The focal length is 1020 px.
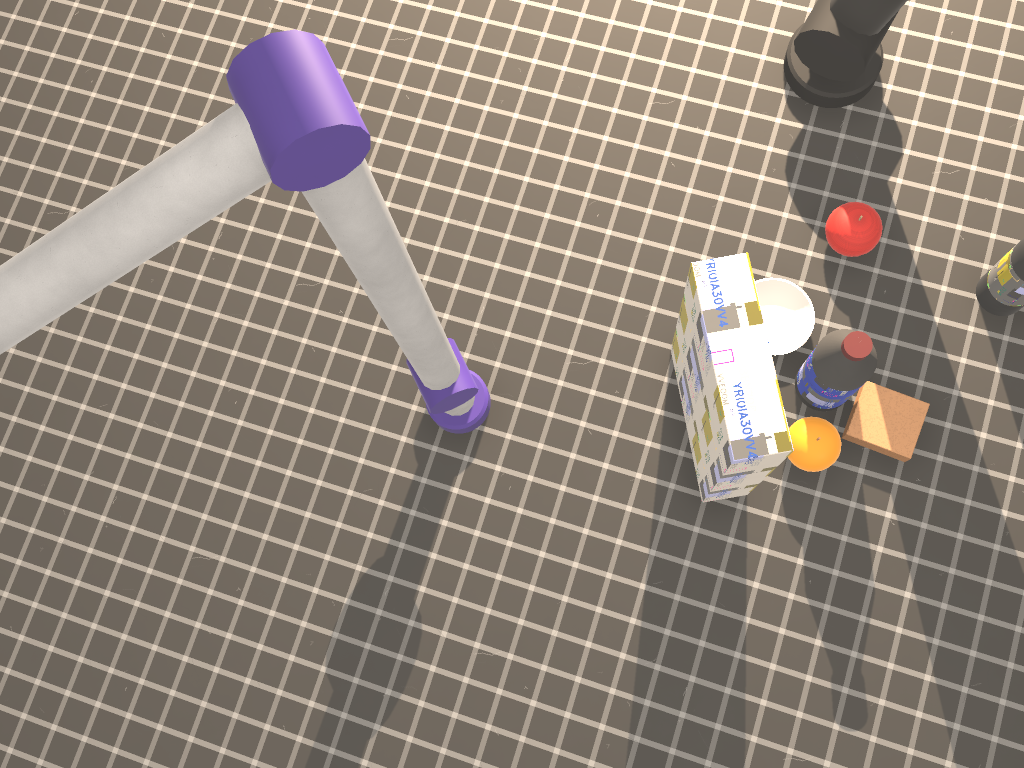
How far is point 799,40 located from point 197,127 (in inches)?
32.10

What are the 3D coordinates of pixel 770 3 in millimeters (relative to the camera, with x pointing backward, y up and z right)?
(-1396, 519, 353)

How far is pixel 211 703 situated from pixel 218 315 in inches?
19.49

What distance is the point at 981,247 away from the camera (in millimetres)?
1291

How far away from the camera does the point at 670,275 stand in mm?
1319

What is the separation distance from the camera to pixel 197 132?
0.586m

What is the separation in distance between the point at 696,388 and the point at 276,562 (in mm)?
567

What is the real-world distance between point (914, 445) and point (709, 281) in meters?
0.410

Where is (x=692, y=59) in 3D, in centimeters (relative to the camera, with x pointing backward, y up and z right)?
(-138.7, 44.0, 24.5)

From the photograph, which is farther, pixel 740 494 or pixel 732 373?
pixel 740 494

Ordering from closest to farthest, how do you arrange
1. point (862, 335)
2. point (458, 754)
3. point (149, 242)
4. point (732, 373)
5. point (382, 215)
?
point (149, 242)
point (382, 215)
point (732, 373)
point (862, 335)
point (458, 754)

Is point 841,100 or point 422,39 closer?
point 841,100

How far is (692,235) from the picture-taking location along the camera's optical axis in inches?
52.31

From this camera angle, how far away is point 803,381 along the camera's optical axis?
1.220 m

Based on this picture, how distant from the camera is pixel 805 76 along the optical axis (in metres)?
1.328

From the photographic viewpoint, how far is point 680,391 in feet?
4.161

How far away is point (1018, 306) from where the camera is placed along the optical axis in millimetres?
1231
